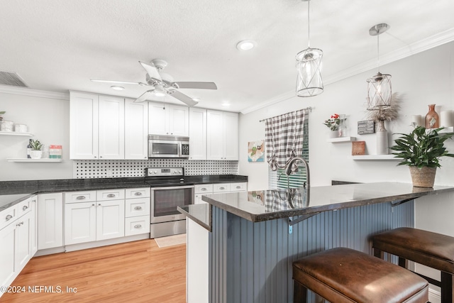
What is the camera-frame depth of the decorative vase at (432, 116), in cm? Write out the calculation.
Opposite edges: (431, 104), (432, 128)
Actual size parallel to the image plane ≈ 22.0 cm
Size in pixels = √((432 − 431)² + (128 − 104)²) = 24 px
Focal length ≈ 220 px
Depth = focal length × actual size ÷ size in pixels = 220 × 22.0 ÷ 24 = 201.7 cm
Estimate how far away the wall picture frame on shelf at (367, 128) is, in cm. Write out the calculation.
Opposite edges: (357, 127), (375, 127)
Actual size parallel to the image plane ≈ 20.5 cm
Size in pixels = 375 − 357 = 18 px
Depth = focal length × actual size ÷ size in pixels = 220 × 20.5 ÷ 18 = 250.6 cm
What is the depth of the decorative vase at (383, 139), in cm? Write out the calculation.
Opposite edges: (382, 120), (382, 154)
Actual size parallel to the image plane ≈ 35.8 cm
Size in pixels = 154 − 120 = 34 px
Depth = focal length × actual size ÷ size in pixels = 220 × 35.8 ÷ 34 = 231.6 cm
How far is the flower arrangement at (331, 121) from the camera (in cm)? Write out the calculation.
Opposite edges: (334, 113), (334, 130)
Actual size parallel to the image plane ≈ 22.5 cm
Size in pixels = 130 − 113 = 17 px
Depth = focal length × actual size ÷ size in pixels = 220 × 22.5 ÷ 17 = 291.2 cm
